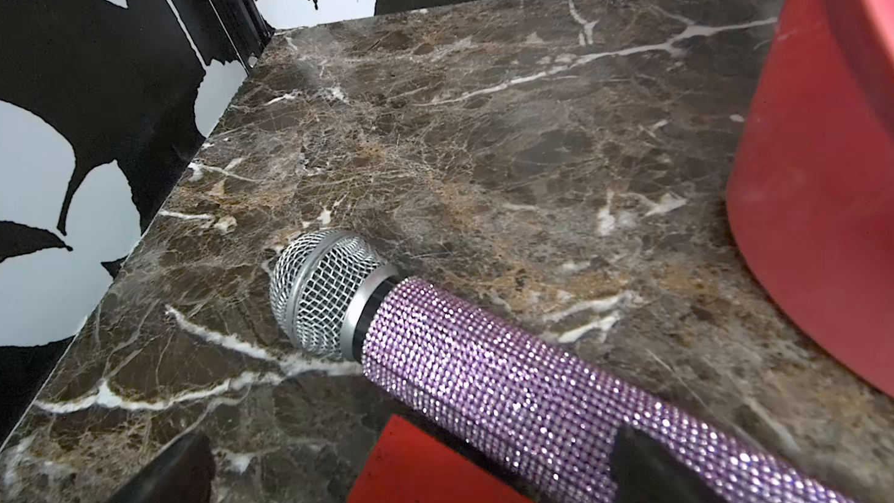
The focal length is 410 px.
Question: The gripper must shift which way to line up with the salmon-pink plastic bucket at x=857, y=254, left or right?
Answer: right

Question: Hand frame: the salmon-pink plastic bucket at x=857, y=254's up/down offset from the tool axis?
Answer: 26 mm up

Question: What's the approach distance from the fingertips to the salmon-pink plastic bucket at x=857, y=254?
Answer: 37 mm

